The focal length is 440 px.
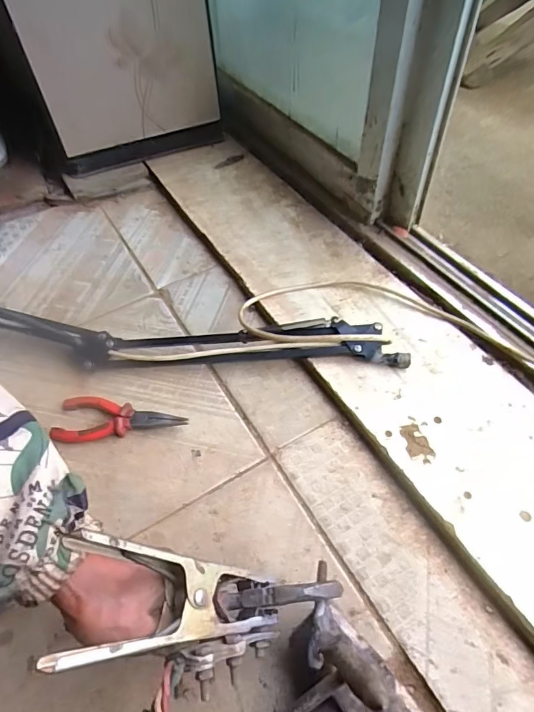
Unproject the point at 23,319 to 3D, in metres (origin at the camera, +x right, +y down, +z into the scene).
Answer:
(-0.300, -0.045, 0.541)

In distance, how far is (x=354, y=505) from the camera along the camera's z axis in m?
0.43

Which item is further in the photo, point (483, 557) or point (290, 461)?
point (290, 461)

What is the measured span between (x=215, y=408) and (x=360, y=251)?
309 mm

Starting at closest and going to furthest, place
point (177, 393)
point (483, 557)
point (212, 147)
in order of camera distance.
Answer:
point (483, 557), point (177, 393), point (212, 147)

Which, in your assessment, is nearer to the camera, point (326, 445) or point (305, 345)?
point (326, 445)

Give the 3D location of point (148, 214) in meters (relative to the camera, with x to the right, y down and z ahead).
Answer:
(-0.190, -0.227, 0.706)

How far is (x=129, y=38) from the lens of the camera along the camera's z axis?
1.929 ft

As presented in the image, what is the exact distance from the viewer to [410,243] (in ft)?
1.99

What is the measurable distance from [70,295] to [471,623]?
59.2 centimetres

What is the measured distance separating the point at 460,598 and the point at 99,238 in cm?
65.1

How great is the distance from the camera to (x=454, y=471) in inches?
17.06

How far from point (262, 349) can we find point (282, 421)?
0.296ft

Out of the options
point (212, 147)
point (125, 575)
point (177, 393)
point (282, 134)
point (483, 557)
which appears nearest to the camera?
point (125, 575)

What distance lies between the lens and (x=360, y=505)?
0.43 m

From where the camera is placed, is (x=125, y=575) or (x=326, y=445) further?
(x=326, y=445)

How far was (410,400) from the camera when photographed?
48.4cm

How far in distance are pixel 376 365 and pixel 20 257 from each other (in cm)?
53.9

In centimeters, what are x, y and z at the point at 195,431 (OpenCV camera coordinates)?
(-7.8, 8.2, 48.0)

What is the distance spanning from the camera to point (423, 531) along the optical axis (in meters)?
0.41

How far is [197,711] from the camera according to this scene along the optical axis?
0.33 metres

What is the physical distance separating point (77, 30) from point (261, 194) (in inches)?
13.07

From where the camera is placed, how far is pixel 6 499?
287 mm
